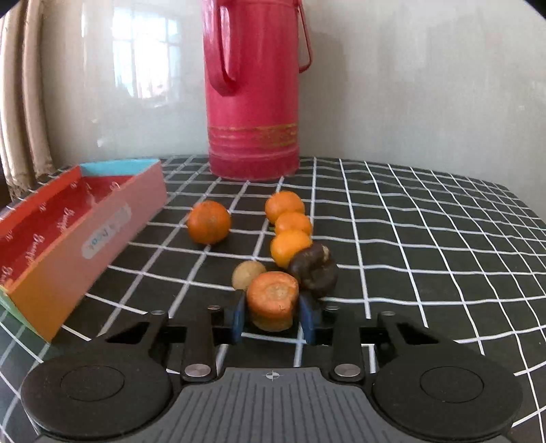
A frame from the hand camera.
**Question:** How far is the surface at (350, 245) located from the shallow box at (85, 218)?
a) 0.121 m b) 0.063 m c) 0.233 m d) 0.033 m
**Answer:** c)

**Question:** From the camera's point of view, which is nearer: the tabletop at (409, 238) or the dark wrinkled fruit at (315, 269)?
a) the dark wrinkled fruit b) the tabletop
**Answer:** a)

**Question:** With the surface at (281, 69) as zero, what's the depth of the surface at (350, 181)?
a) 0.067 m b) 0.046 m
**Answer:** a)

